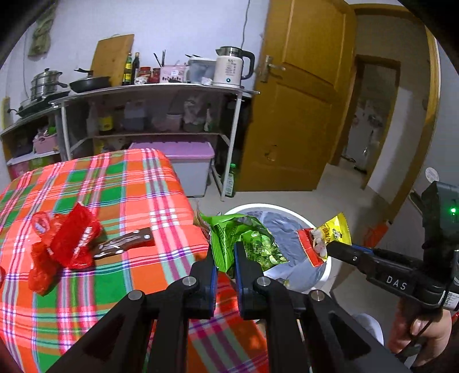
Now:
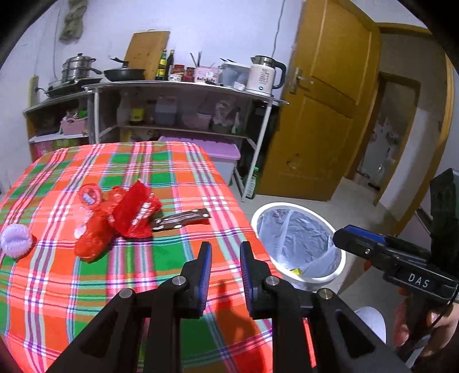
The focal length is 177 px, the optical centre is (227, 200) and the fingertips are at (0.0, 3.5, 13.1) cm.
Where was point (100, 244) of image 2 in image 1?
[46, 277]
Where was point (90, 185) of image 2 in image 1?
[39, 214]
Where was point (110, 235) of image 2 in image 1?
[54, 268]
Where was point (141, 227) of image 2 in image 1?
[82, 256]
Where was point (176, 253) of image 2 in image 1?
[117, 283]
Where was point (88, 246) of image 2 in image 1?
[35, 281]
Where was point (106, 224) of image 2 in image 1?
[48, 256]
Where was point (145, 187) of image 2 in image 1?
[87, 210]
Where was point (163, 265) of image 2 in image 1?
[103, 298]
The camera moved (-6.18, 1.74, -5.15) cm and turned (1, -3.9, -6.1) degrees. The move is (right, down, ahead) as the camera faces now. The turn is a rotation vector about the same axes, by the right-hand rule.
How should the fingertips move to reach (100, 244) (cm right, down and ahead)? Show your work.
Match in image 1: (46, 277)
Lens distortion: too large to triangulate
Depth: about 17.4 cm
Right of the camera: about -15.8 cm
Down from the camera: about 5.4 cm
From the fingertips = (right, down, depth) - fingertips = (-15.8, 5.4, 17.4) - (0.0, 3.5, 13.1) = (-15.8, 1.9, 4.3) cm
Between the fingers? no
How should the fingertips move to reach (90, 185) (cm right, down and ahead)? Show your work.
Match in image 1: (39, 214)
Lens distortion: too large to triangulate
Depth: about 22.2 cm
Right of the camera: about -22.2 cm
Down from the camera: about -2.4 cm
From the fingertips = (right, down, depth) - fingertips = (-22.2, -2.4, 22.2) - (0.0, 3.5, 13.1) = (-22.2, -5.9, 9.1) cm
Between the fingers? no
